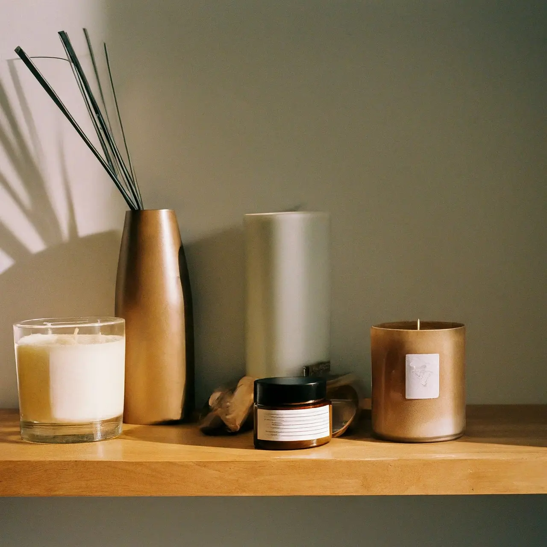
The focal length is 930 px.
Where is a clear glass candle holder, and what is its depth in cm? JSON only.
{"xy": [70, 378], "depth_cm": 74.0}
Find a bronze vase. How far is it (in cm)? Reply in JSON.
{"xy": [154, 319], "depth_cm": 79.2}
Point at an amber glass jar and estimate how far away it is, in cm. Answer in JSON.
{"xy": [291, 413], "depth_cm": 70.7}
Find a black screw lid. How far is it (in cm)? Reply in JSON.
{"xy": [289, 390], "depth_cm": 70.5}
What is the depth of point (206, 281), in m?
0.86
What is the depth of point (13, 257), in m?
0.86
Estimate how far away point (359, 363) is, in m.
0.85
